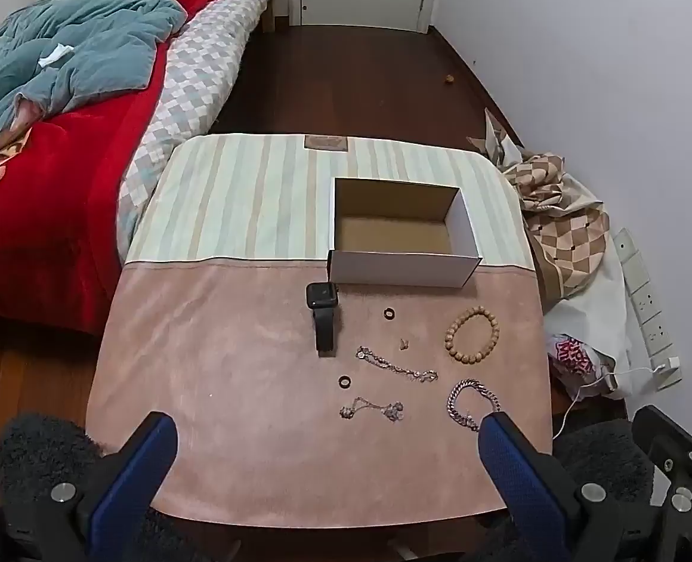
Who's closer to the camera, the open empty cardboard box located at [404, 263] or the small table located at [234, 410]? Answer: the small table
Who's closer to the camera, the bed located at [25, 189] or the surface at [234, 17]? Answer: the bed located at [25, 189]
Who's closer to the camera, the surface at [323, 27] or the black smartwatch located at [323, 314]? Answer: the black smartwatch located at [323, 314]
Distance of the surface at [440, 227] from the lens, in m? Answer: roughly 0.528 m
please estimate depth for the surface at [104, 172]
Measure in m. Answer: roughly 0.468 m
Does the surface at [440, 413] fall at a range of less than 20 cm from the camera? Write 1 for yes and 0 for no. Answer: 0
